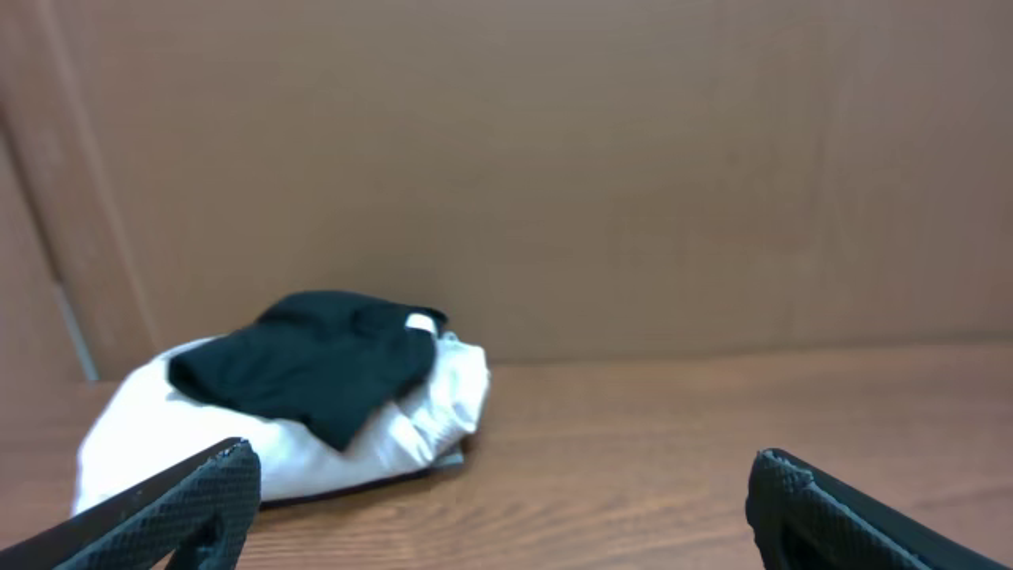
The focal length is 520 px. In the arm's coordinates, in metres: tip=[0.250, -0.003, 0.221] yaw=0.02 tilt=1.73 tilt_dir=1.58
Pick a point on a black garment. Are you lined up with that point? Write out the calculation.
Black garment: at (328, 357)
Going straight down, the gripper lands: below the picture
Error right in the picture ≈ -0.161 m
Error up in the picture ≈ 0.333 m
Picture right, in the arm's axes = (cos(yaw), sin(yaw)) = (cos(0.02), sin(0.02)) = (1.000, 0.020)
Picture up, in the arm's axes = (-sin(yaw), cos(yaw)) = (-0.020, 1.000)
Move = error right × picture right + error up × picture up = -0.161 × (1.000, 0.020) + 0.333 × (-0.020, 1.000) = (-0.168, 0.330) m
Goal = tip + move = (0.250, -0.003) + (-0.168, 0.330) = (0.082, 0.327) m
Length of the move = √((-0.168)² + 0.330²) = 0.370 m
Lined up (within 0.02 m)? 0.370 ≥ 0.02, so no
